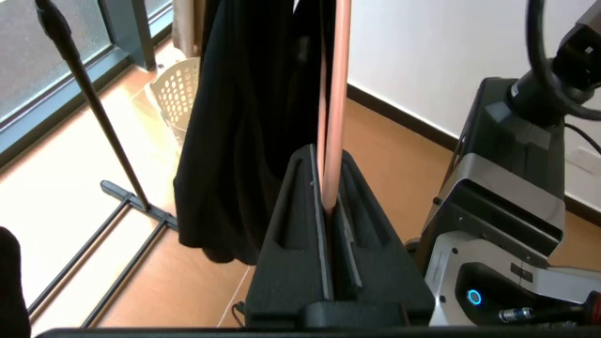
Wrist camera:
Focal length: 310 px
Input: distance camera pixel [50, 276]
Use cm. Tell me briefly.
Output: That's 97.7 centimetres.
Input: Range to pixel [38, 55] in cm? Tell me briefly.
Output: About 112.8 centimetres.
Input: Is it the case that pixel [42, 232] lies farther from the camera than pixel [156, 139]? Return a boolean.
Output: false
